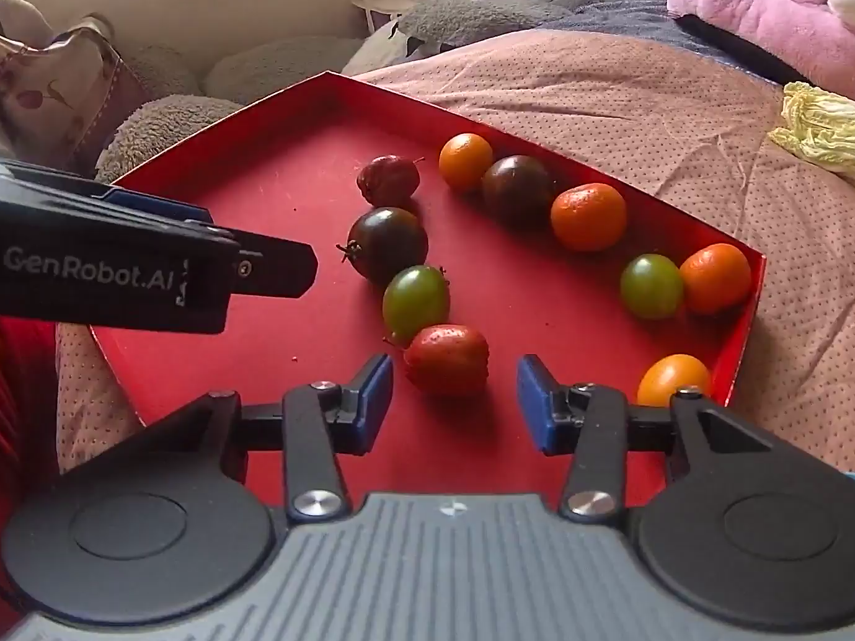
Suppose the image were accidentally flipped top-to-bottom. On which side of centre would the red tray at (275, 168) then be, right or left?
left
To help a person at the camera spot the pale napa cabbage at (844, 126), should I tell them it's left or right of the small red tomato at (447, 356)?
right
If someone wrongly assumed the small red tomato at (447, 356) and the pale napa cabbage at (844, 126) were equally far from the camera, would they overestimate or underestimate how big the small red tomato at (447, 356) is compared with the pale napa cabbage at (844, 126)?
overestimate
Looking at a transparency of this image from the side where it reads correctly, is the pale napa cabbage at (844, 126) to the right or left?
right
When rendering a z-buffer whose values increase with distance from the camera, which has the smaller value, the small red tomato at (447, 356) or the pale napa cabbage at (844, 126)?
the small red tomato
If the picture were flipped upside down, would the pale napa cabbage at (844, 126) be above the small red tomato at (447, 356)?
no
